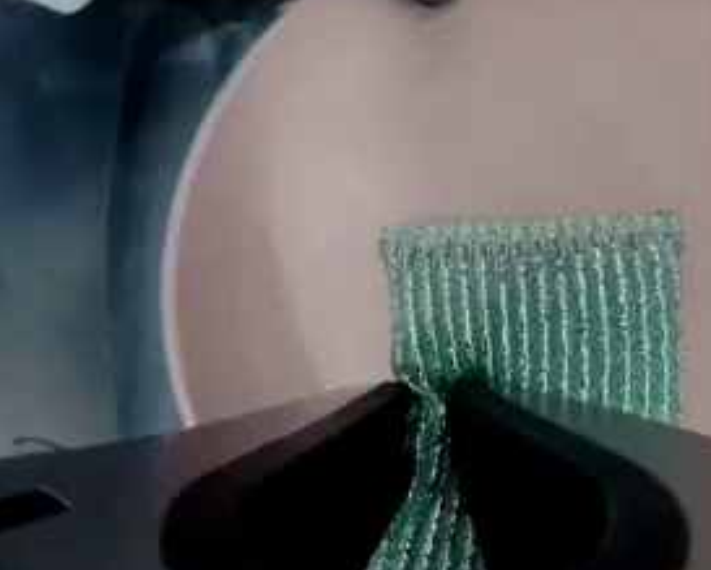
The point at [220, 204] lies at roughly 5 in from the camera.
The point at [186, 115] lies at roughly 7 in from the camera.
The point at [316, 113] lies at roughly 5 in from the camera.
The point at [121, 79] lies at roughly 8 in from the camera.
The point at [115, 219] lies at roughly 7 in from the camera.
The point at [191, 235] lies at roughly 5 in from the camera.
